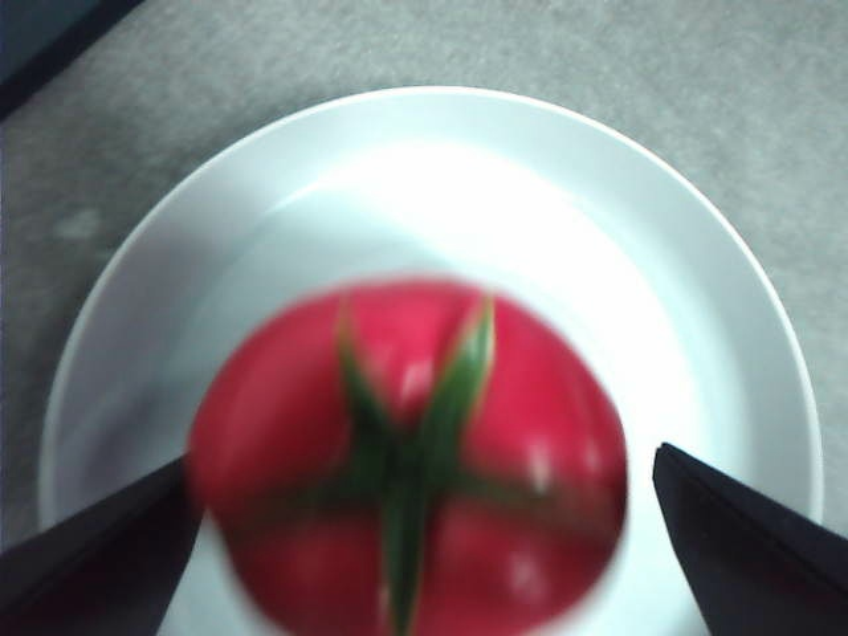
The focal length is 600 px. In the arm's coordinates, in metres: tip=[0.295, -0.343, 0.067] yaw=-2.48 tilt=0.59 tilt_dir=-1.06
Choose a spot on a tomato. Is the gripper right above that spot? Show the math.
Tomato: at (412, 465)
Spot straight below the gripper: (438, 463)
Error right in the image: about -0.006 m
Error up in the image: about 0.000 m
Image right, in the arm's axes = (cos(yaw), sin(yaw)) = (cos(-2.48), sin(-2.48)) = (-0.789, -0.614)
Image up, in the arm's axes = (-sin(yaw), cos(yaw)) = (0.614, -0.789)
Move = error right * image right + error up * image up = -0.006 * (-0.789, -0.614) + 0.000 * (0.614, -0.789) = (0.005, 0.004) m
New position = tip + move = (0.295, -0.343) + (0.005, 0.004) = (0.300, -0.339) m
Length of the move = sqrt(0.005^2 + 0.004^2) = 0.006 m
Lined up (within 0.02 m)? 0.006 < 0.02, so yes
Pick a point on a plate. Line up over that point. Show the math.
Plate: at (557, 172)
Spot straight below the gripper: (438, 463)
Error right in the image: about 0.037 m
Error up in the image: about 0.078 m
Image right, in the arm's axes = (cos(yaw), sin(yaw)) = (cos(-2.48), sin(-2.48)) = (-0.789, -0.614)
Image up, in the arm's axes = (-sin(yaw), cos(yaw)) = (0.614, -0.789)
Move = error right * image right + error up * image up = 0.037 * (-0.789, -0.614) + 0.078 * (0.614, -0.789) = (0.019, -0.084) m
New position = tip + move = (0.295, -0.343) + (0.019, -0.084) = (0.314, -0.427) m
Length of the move = sqrt(0.019^2 + (-0.084)^2) = 0.086 m
Lined up before the move (within 0.02 m)? 0.086 >= 0.02, so no
